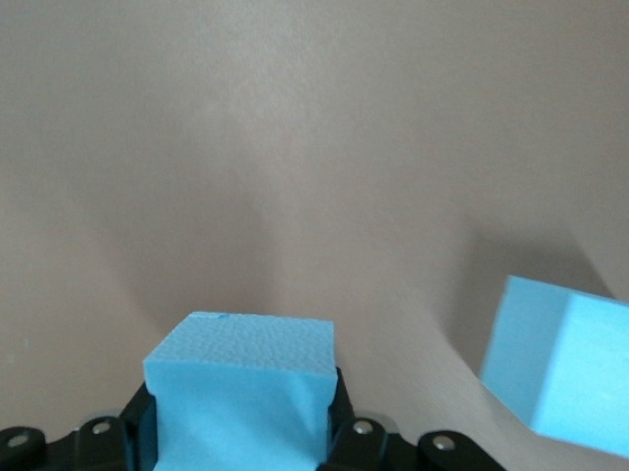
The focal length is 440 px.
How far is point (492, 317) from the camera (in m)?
0.238
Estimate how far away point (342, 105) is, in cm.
23.5
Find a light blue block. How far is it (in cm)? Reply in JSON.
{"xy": [557, 353], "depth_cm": 18.2}
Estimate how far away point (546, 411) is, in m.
0.182
